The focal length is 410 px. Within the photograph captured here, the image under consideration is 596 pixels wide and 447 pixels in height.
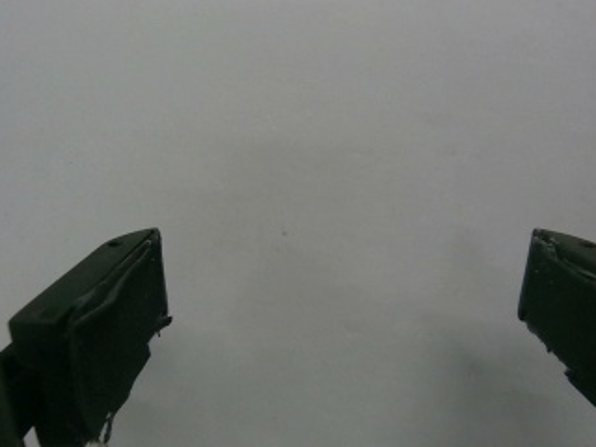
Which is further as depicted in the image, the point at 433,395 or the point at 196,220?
the point at 196,220

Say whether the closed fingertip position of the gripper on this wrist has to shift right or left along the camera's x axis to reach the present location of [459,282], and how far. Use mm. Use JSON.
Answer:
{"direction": "right", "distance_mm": 39}

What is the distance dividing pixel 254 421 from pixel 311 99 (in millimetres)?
123

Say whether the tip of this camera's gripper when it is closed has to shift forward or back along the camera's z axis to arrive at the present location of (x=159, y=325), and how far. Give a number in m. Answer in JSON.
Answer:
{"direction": "back", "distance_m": 0.023}

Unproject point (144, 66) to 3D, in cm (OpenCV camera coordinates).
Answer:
(-6.9, -7.1, 18.3)

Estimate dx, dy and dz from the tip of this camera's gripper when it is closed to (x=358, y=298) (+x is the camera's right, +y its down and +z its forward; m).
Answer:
(0.007, 0.017, 0.012)

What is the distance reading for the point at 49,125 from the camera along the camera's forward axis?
166 mm

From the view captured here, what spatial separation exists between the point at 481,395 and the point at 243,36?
17.8 centimetres

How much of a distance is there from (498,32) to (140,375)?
0.209 meters

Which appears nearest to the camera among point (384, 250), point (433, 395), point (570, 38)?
point (433, 395)

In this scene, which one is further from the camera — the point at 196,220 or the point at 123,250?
the point at 196,220

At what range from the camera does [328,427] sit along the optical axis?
0.347 ft

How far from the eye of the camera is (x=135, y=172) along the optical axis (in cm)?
15.2

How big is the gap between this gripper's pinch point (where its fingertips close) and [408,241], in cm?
3.3

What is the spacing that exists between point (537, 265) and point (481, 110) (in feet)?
0.327

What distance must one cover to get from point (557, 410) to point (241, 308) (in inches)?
3.61

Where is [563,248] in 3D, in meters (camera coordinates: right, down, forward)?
(0.053, 0.005, 0.079)

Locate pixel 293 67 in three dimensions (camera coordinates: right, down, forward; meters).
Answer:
(-0.002, -0.069, 0.180)

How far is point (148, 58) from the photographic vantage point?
0.610 feet

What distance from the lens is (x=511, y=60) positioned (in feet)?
0.592

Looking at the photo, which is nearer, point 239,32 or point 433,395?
point 433,395

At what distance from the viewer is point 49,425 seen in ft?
0.202

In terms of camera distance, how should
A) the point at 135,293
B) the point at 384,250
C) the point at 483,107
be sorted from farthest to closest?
the point at 483,107
the point at 384,250
the point at 135,293

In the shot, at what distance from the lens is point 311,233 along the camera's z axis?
0.136 metres

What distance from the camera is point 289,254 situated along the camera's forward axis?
0.132m

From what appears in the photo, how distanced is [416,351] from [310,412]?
0.113 feet

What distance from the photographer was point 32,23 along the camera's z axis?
0.204 m
